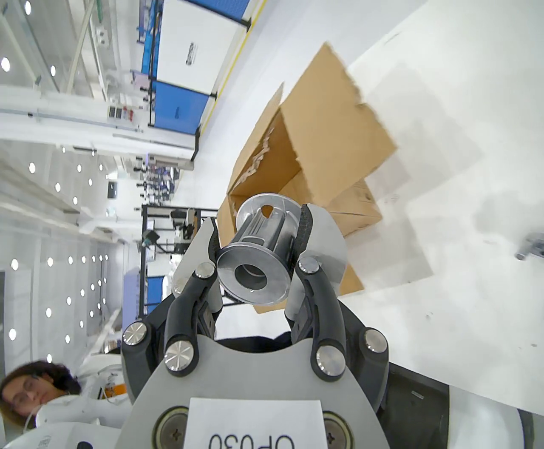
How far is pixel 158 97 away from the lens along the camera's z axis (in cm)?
358.6

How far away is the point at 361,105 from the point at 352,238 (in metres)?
0.264

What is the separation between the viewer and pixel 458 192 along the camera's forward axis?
262 mm

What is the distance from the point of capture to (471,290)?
24.6 centimetres

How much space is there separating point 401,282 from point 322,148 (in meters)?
0.259

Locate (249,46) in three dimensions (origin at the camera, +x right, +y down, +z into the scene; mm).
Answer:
(-142, -2175, 2505)

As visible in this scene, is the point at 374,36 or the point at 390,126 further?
the point at 374,36

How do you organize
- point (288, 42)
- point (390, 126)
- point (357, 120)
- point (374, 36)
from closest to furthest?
point (357, 120) < point (390, 126) < point (374, 36) < point (288, 42)

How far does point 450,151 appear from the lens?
269 mm

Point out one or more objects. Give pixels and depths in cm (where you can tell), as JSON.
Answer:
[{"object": "metal spool", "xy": [253, 260]}, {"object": "white table", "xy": [467, 178], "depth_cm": 25.3}]

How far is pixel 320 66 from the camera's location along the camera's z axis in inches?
11.53

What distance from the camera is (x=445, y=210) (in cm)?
27.7

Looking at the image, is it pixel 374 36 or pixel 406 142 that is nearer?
pixel 406 142

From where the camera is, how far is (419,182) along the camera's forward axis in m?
0.306

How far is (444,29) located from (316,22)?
5.391 ft

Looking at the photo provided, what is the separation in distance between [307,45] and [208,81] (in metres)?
2.344

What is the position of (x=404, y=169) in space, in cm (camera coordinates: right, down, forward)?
(24.1, -8.1, 32.7)

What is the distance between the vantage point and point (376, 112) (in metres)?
0.369
